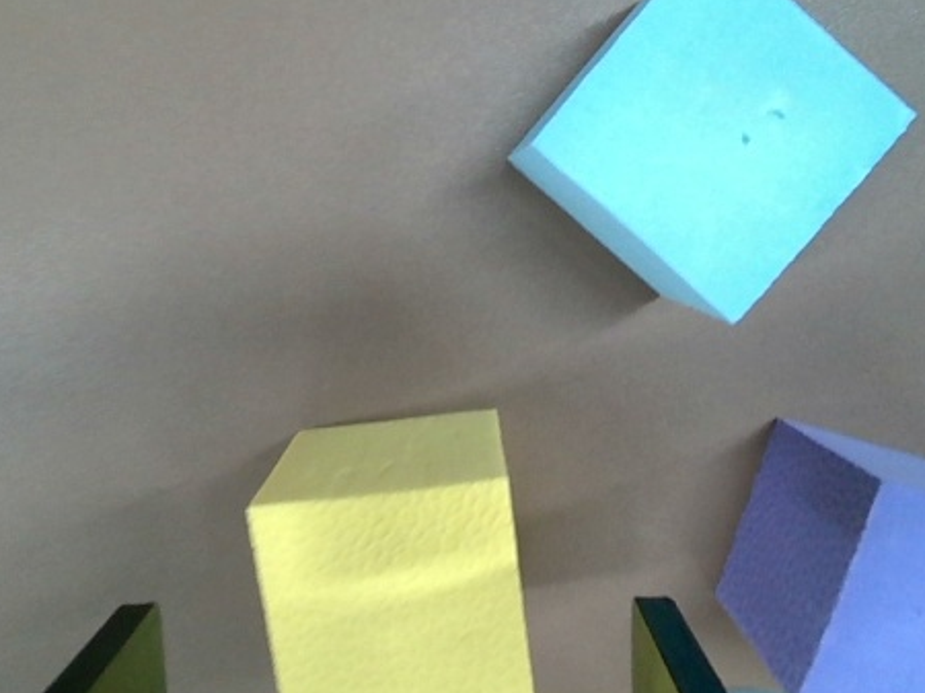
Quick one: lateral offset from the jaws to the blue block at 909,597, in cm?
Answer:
Should be 11.9 cm right.
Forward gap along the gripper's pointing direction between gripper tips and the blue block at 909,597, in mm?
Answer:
Roughly 20 mm.
